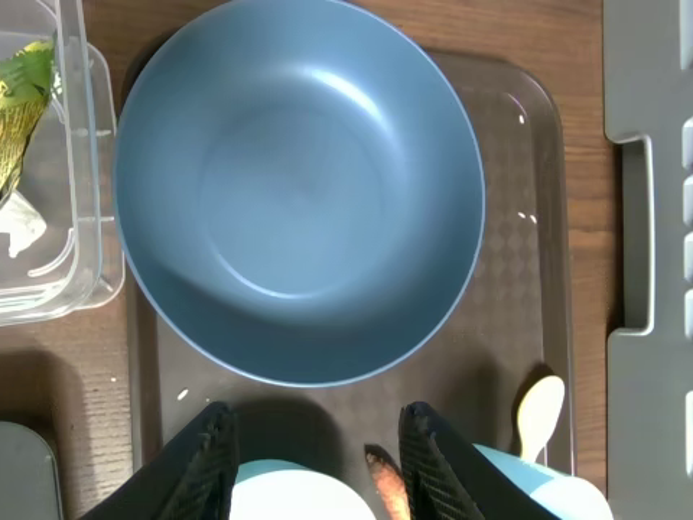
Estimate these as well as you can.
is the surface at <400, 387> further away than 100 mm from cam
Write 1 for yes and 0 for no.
1

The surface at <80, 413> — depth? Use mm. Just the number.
237

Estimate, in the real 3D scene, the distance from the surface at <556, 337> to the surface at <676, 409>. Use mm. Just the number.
92

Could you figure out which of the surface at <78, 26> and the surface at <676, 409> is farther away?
surface at <676, 409>

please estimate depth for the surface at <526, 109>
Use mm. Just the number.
357

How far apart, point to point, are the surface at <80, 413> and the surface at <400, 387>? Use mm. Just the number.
192

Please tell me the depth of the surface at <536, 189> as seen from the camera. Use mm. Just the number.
362

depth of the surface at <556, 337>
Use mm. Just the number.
365

